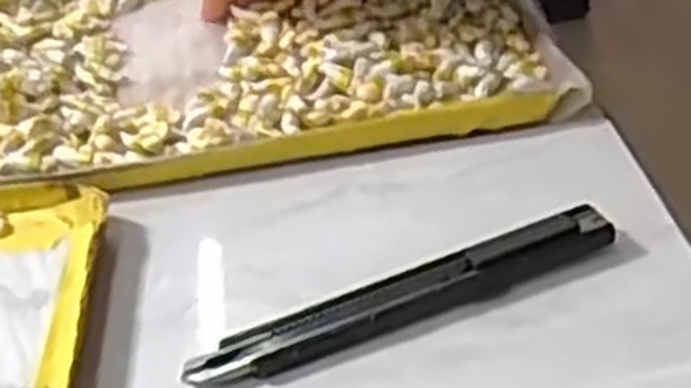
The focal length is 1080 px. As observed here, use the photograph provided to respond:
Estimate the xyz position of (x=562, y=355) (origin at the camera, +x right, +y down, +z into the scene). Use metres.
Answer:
(0.060, 0.044, 0.304)

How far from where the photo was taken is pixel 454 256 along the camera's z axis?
32.4 centimetres

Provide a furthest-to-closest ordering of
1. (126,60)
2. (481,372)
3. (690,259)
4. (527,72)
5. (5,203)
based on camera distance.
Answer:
1. (126,60)
2. (527,72)
3. (5,203)
4. (690,259)
5. (481,372)

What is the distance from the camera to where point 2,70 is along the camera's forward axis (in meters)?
0.423

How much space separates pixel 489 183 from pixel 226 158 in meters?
0.092

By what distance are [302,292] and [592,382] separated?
87 millimetres

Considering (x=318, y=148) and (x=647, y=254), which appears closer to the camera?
(x=647, y=254)

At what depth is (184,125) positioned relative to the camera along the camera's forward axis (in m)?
0.402

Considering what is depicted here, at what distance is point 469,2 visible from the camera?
0.449 m

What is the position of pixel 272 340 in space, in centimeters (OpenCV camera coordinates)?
(-2.1, 4.2, 30.7)

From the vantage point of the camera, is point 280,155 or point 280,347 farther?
point 280,155

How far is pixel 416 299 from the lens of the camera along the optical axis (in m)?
0.315

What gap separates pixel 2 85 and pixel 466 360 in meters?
0.218

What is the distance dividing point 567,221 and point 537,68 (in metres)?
0.095

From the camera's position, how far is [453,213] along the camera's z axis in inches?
13.88

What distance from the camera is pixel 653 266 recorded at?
32.8 centimetres

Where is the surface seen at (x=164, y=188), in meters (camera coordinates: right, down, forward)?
(-0.063, -0.002, 0.376)

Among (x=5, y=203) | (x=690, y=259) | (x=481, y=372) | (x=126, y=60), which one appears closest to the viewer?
(x=481, y=372)

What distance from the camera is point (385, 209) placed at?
14.11 inches

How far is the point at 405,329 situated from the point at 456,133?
0.327 ft

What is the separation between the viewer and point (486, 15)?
0.442 metres

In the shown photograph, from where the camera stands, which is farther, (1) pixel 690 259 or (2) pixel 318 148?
(2) pixel 318 148

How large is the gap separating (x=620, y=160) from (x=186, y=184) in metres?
0.149
